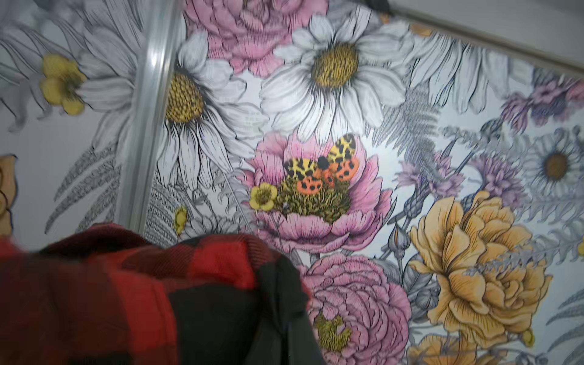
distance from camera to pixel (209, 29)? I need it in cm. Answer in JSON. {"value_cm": 39.0}
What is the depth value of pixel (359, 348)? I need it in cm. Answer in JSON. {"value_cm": 48.7}
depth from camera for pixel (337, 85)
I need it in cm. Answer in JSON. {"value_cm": 40.5}
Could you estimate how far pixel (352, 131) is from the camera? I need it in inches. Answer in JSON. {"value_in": 16.5}
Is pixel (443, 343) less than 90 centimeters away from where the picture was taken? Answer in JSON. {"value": true}
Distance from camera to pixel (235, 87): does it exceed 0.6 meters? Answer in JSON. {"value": false}
